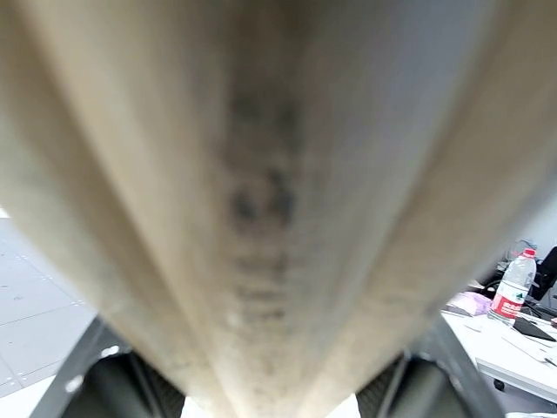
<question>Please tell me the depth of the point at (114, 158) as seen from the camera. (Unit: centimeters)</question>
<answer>It's about 4.3 cm away.</answer>
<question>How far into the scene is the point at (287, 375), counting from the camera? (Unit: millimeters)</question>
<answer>Approximately 63 mm.</answer>
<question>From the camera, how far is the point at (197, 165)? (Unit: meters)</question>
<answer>I'd estimate 0.041 m.</answer>
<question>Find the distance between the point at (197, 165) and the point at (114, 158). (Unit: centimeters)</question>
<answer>roughly 1.4 cm</answer>
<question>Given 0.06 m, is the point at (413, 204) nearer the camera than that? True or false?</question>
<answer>True</answer>
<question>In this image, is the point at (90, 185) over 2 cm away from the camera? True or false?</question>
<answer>True</answer>
